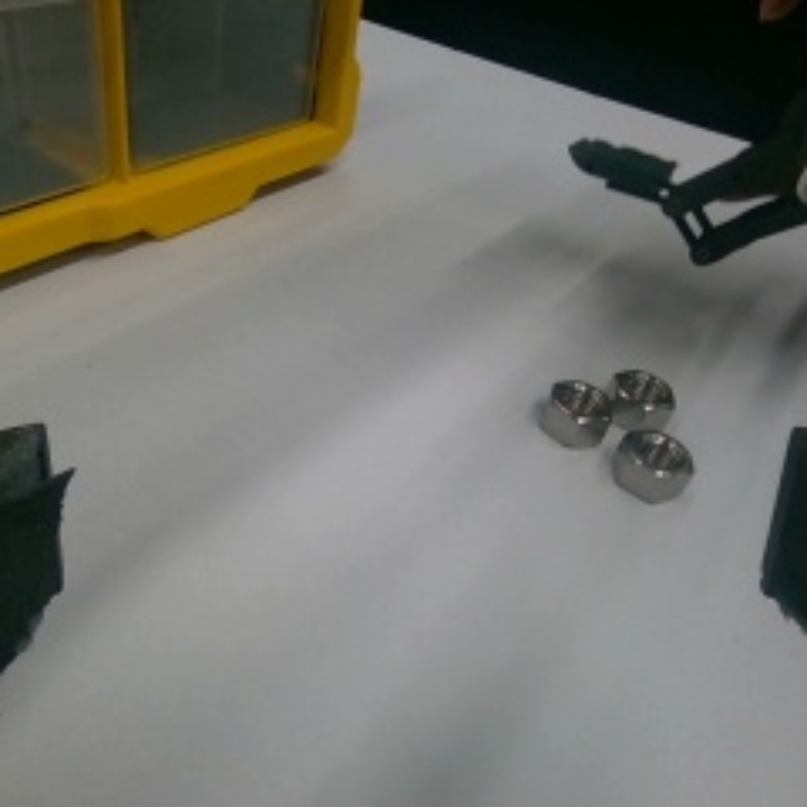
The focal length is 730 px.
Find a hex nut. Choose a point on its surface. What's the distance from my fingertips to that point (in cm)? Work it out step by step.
Where the fingertips would meet: pixel (408, 452), depth ≈ 11.4 cm
Hex nut: pixel (640, 395), depth ≈ 24.7 cm
Forward = object depth - fingertip depth = 24.7 - 11.4 = 13.3 cm
Right of the fingertips ≈ 9.0 cm
Down from the fingertips ≈ -1.0 cm
Straight-line distance = √(forward² + right² + down²) = √(13.3² + 9.0² + (-1.0)²) = 16.1 cm
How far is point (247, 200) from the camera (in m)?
0.333
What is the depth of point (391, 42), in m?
0.580
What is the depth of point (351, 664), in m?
0.174
